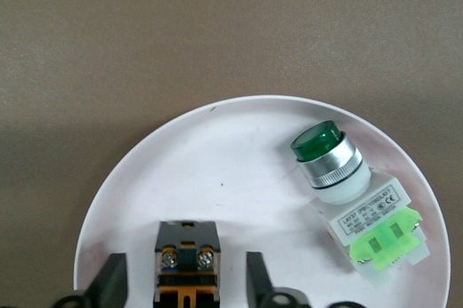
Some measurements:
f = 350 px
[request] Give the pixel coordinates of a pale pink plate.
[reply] x=215, y=159
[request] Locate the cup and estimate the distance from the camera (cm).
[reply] The camera can't see the cup from here.
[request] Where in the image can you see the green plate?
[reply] I can't answer that: there isn't a green plate in the photo.
